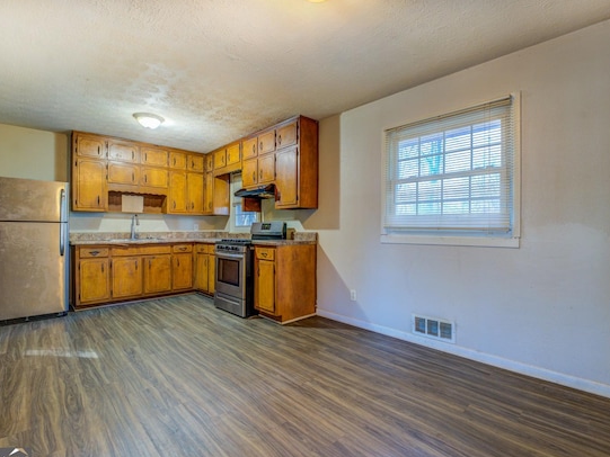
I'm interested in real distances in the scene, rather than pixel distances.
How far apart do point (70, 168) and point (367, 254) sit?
172 inches

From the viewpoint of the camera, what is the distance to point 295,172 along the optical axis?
3913 millimetres

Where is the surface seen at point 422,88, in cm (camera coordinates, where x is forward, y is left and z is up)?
(298, -113, 135)

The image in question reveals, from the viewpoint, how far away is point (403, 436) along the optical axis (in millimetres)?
1653

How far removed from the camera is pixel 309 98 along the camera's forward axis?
11.0ft

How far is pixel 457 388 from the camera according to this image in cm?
213

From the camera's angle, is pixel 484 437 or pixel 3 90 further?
pixel 3 90

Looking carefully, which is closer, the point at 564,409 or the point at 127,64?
the point at 564,409

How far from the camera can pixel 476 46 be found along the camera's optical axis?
7.70 feet

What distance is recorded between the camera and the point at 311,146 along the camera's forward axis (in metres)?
3.99

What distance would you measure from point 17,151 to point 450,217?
5534 millimetres

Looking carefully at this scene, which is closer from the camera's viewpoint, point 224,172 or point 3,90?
point 3,90

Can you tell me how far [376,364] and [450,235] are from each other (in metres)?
1.30

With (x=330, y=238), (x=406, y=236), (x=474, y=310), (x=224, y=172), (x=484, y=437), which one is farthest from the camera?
(x=224, y=172)

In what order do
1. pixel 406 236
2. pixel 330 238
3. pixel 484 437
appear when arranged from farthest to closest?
pixel 330 238
pixel 406 236
pixel 484 437

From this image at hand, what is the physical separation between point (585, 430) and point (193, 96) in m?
4.03

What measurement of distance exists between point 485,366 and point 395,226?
1438 mm

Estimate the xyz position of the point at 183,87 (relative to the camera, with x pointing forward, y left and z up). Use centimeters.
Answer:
(312, 117, 137)

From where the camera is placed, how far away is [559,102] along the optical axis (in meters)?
2.19

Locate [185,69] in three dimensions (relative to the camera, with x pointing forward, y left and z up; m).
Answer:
(2.78, 1.02, 1.37)

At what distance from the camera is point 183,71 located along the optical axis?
281 cm

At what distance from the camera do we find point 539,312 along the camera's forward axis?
227 centimetres

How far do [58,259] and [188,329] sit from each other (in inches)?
79.4
